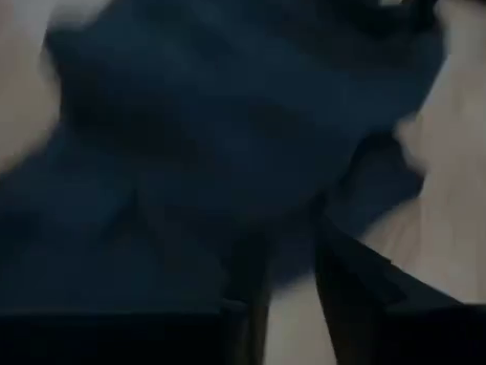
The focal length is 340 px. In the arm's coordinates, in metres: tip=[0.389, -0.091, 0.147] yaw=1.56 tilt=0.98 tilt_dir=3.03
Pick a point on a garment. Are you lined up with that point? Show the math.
Garment: at (238, 95)
Going straight down, the gripper lands at: (252, 331)
Offset right in the image ≈ -0.022 m
Offset up in the image ≈ 0.168 m
Image right, in the arm's axes = (cos(yaw), sin(yaw)) = (cos(1.56), sin(1.56)) = (0.011, 1.000)
Image up, in the arm's axes = (-sin(yaw), cos(yaw)) = (-1.000, 0.011)
Move = offset right × image right + offset up × image up = -0.022 × (0.011, 1.000) + 0.168 × (-1.000, 0.011) = (-0.168, -0.020) m
Target = tip + move = (0.389, -0.091) + (-0.168, -0.020) = (0.221, -0.111) m
Length of the move = √((-0.168)² + (-0.020)²) = 0.169 m
Lined up (within 0.02 m)? 0.169 ≥ 0.02, so no
